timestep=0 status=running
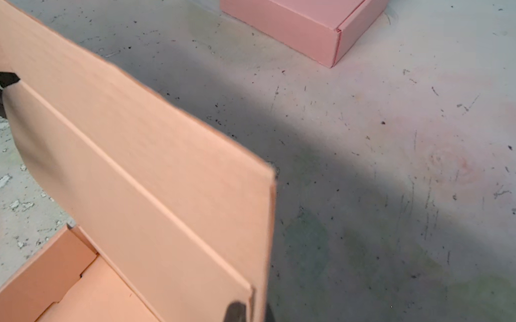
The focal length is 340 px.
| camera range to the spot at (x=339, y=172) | 0.27 m |
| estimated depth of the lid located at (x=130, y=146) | 0.11 m |
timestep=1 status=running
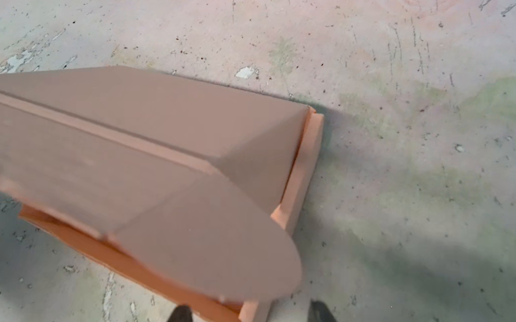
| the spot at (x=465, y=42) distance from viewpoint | 0.22 m |
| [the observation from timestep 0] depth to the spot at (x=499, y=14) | 0.35 m |
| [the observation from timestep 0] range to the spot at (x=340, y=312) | 0.23 m |
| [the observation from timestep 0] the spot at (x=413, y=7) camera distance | 0.36 m |
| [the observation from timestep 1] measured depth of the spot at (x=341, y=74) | 0.23 m |
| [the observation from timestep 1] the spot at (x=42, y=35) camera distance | 0.33 m |
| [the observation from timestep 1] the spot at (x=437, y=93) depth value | 0.21 m |
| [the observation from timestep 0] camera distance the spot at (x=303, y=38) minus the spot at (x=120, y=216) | 0.17 m |
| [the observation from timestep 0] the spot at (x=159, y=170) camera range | 0.11 m |
